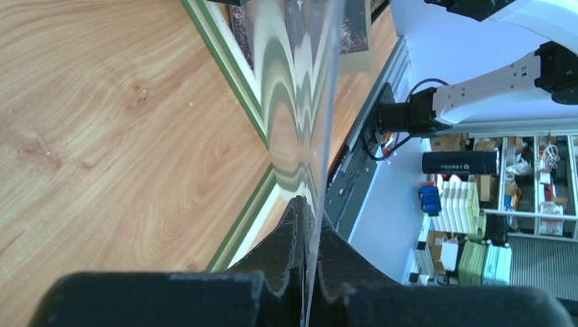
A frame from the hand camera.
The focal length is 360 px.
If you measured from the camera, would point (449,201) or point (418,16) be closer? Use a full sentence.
Comparing point (449,201) and point (418,16), the smaller distance from the camera belongs to point (418,16).
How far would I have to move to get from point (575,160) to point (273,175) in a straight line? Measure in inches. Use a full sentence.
The 3D distance between point (575,160) and point (273,175) comes to 193.8 in.
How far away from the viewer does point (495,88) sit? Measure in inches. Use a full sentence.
Looking through the camera, point (495,88) is about 21.9 in away.
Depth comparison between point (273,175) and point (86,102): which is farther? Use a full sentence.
For point (273,175) versus point (86,102), the deeper object is point (273,175).
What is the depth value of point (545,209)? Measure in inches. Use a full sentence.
In camera coordinates, point (545,209) has a depth of 154.0 in.
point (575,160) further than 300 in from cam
no
